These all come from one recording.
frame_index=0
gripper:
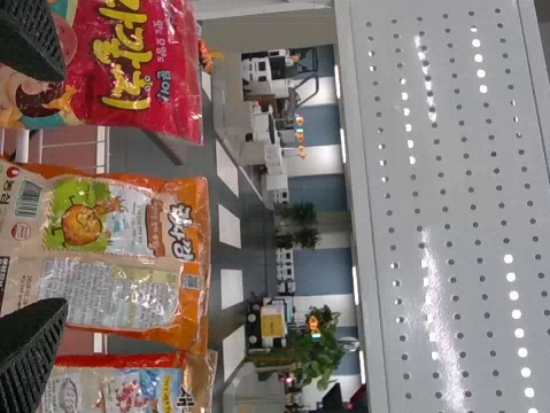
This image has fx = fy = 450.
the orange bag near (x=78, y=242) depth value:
37.2 cm
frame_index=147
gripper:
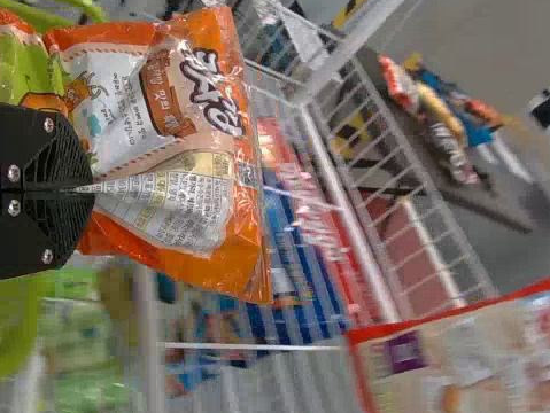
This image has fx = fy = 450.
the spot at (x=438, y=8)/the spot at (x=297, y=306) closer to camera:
the spot at (x=297, y=306)
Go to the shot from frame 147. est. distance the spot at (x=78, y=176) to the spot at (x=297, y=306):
32.5 cm
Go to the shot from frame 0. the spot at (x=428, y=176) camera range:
42.6 cm
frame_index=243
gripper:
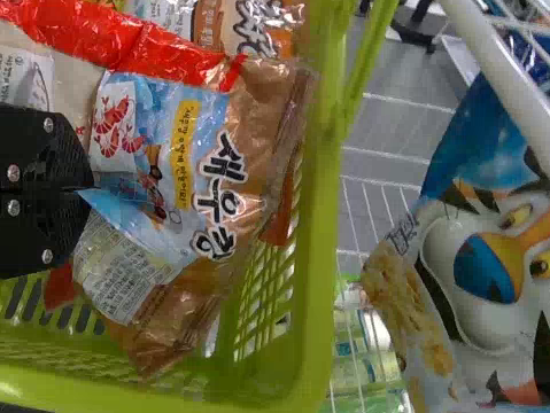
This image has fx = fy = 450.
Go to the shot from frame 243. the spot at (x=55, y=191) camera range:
14.2 cm
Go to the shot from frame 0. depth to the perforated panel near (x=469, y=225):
41.7 cm
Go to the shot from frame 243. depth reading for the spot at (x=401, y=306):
39.7 cm
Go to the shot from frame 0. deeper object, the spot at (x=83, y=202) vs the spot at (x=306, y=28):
the spot at (x=306, y=28)
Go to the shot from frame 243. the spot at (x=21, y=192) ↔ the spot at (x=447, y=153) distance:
34.7 cm
